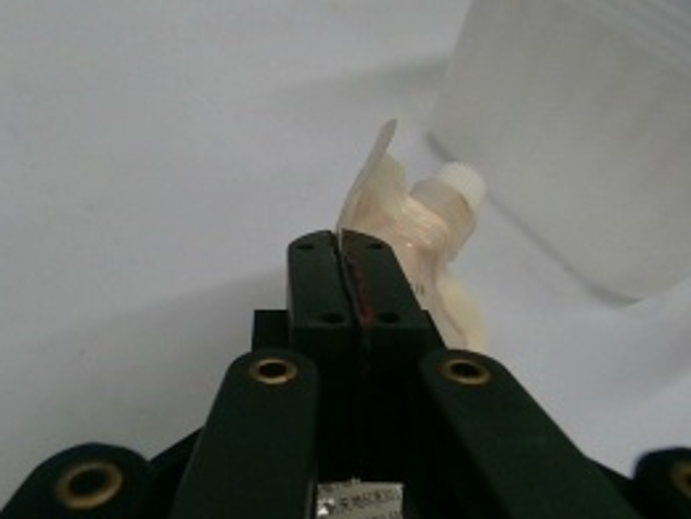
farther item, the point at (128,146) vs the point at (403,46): the point at (403,46)
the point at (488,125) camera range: 25.8cm
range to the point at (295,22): 33.6cm
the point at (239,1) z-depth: 33.6cm
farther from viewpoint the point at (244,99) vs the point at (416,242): the point at (244,99)
